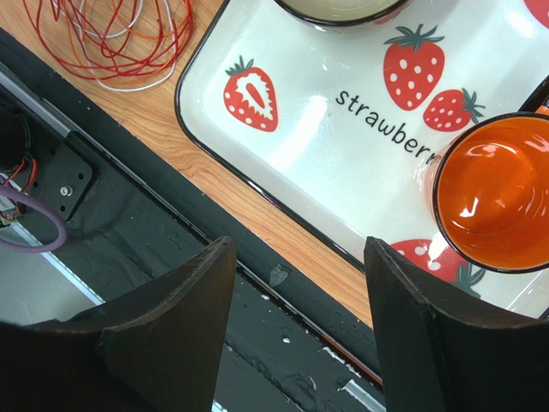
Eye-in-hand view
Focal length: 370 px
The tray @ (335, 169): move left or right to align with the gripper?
Left.
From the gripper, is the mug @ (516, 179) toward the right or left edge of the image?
Right.
